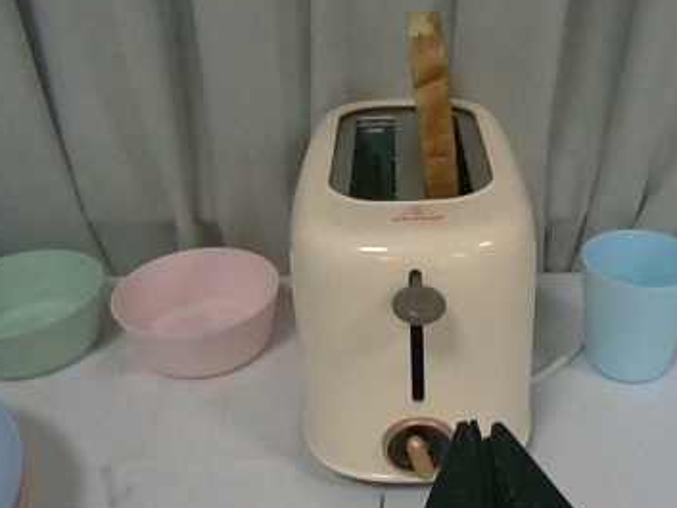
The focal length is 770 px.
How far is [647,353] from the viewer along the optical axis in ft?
1.588

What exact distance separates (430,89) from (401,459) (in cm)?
19.9

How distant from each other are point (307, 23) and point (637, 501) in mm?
364

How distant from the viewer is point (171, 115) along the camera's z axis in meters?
0.548

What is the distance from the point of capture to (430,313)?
345mm

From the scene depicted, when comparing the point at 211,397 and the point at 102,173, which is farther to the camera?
the point at 102,173

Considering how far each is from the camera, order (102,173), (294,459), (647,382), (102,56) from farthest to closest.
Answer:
(102,173)
(102,56)
(647,382)
(294,459)

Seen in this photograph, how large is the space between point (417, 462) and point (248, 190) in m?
0.263

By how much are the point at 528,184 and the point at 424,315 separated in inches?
9.75

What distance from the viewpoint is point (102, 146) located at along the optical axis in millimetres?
579

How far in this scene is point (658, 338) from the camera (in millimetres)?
476

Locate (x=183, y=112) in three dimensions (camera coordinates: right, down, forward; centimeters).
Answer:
(-11.0, -10.2, 55.7)

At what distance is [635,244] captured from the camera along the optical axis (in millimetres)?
511

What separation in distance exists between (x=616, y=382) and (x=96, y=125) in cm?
41.2

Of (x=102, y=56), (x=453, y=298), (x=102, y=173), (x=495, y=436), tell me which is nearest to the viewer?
(x=495, y=436)

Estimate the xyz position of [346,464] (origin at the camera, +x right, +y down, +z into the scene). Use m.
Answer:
(0.005, 0.117, 0.422)

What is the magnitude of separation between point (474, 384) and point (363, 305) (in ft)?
0.242

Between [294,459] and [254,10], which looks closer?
[294,459]

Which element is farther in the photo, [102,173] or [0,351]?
[102,173]

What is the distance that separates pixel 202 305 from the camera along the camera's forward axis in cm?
60.3

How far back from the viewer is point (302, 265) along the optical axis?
0.384m

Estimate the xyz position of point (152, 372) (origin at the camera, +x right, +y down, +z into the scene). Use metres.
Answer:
(-0.130, 0.084, 0.545)

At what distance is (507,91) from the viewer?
0.520m
